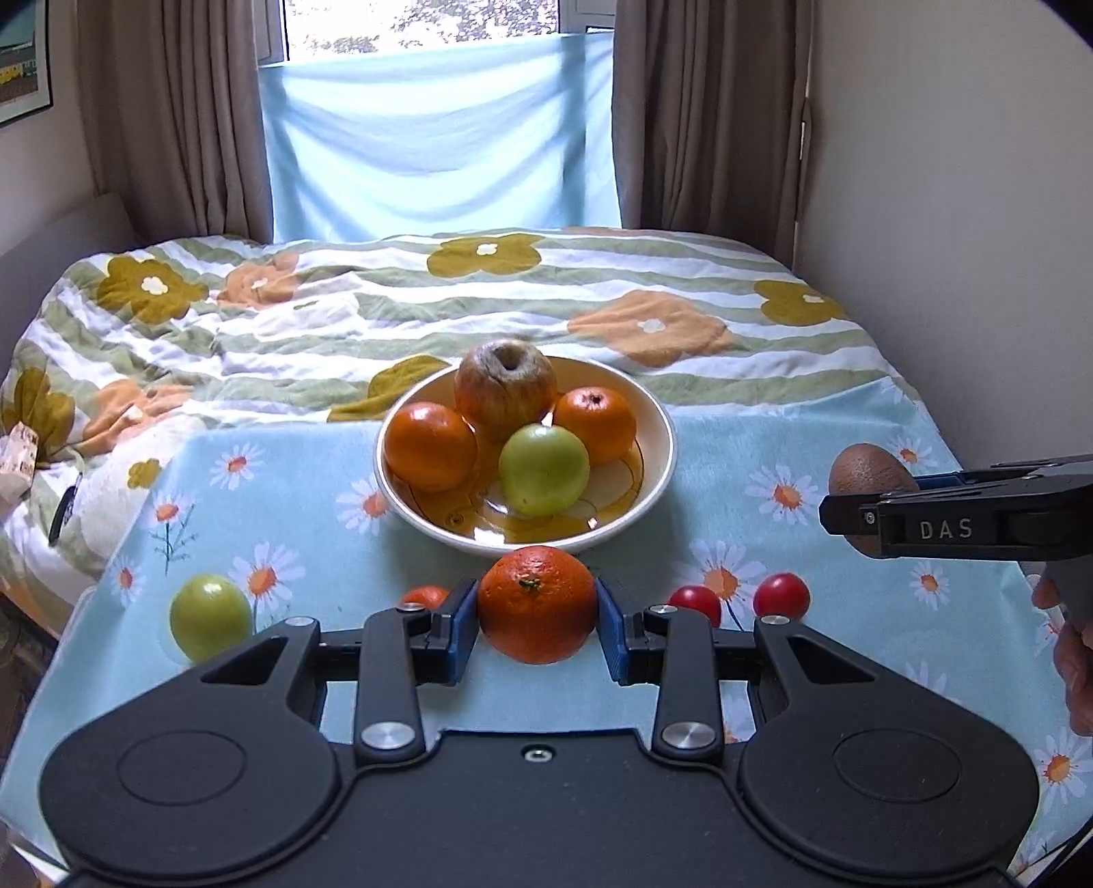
Q1. Hey, how wide's the mandarin near <430, 448>?
A1. 5.9 centimetres.

Q2. What's the actual width across the green apple near <544, 460>?
A2. 5.3 centimetres.

Q3. What's the spatial distance between the kiwi near <863, 466> and the mandarin near <430, 448>?
A3. 24.0 centimetres.

